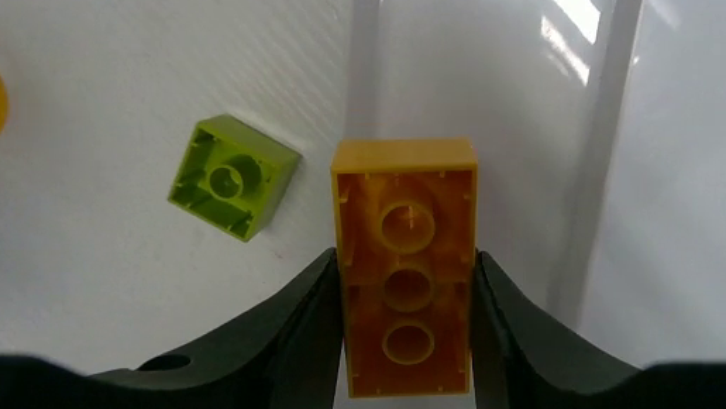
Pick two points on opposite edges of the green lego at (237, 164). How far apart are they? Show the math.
Real span ≈ 3.6 cm
Edges: (208, 220), (256, 129)
Span in the image = sqrt((256 - 208)^2 + (220 - 129)^2) = 103 px
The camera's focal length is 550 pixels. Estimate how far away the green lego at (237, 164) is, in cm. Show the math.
Depth = focal length * real span / span in the image = 550 * 3.6 / 103 = 19.2 cm
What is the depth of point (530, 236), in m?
0.20
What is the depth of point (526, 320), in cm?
9.5
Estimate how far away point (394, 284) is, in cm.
14.0
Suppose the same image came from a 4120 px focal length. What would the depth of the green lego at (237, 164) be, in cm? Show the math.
Depth = focal length * real span / span in the image = 4120 * 3.6 / 103 = 144.0 cm
